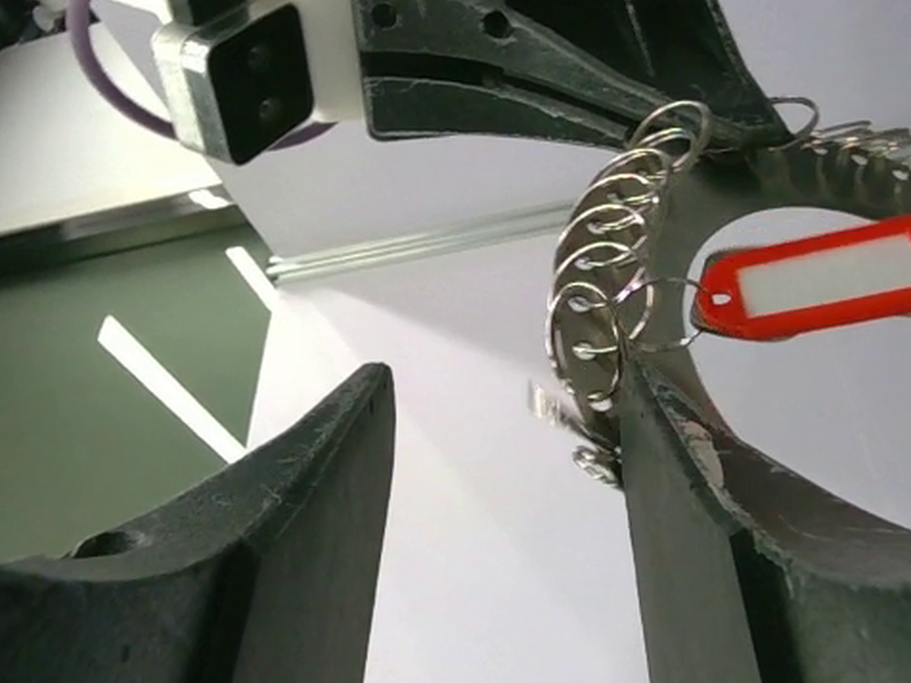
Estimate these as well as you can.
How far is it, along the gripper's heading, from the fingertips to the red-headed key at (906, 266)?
about 0.019 meters
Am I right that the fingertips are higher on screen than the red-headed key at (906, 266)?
no
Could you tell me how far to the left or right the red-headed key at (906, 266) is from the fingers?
right by 0.075 meters
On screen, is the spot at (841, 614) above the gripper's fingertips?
no
